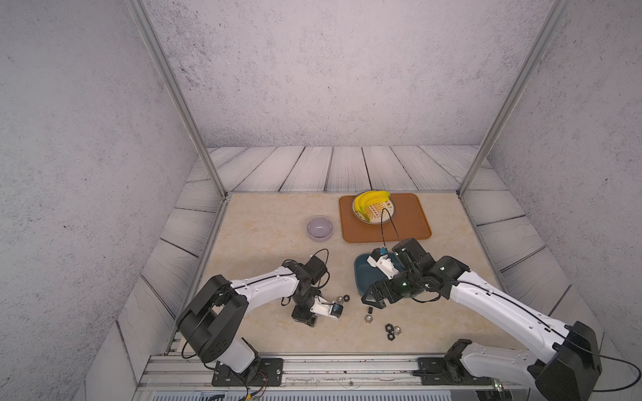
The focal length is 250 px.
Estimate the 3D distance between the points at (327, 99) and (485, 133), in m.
0.653
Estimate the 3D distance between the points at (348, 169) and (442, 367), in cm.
81.3
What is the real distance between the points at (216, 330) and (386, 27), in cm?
91.0
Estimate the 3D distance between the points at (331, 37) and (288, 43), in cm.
13.7
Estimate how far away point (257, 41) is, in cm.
78.9
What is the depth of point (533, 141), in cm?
83.3
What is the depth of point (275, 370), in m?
0.747
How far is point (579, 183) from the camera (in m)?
0.678
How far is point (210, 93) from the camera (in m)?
0.904
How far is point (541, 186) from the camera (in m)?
0.805
